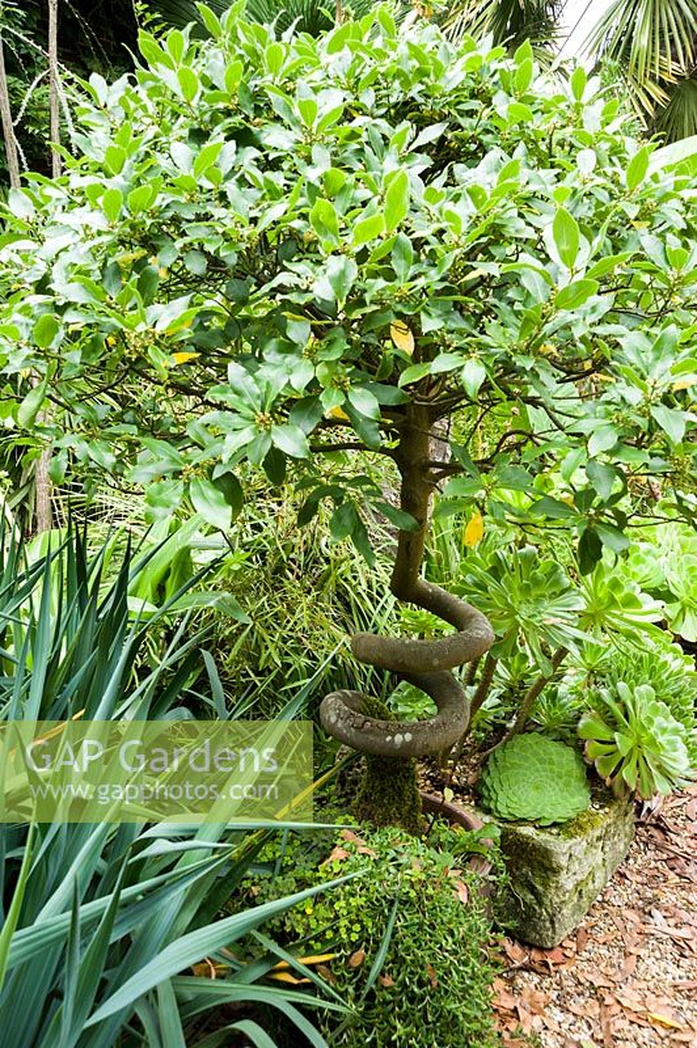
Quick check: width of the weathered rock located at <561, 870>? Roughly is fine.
Somewhere near 40 centimetres.
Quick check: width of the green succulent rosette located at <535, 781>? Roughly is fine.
Somewhere near 26 centimetres.
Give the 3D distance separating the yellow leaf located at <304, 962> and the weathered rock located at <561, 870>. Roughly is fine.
roughly 76 centimetres
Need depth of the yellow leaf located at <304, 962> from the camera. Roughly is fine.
Depth: 182 centimetres.
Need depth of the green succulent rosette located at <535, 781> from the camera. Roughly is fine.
Somewhere near 248 centimetres.
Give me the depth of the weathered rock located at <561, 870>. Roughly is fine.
Estimated at 232 centimetres.
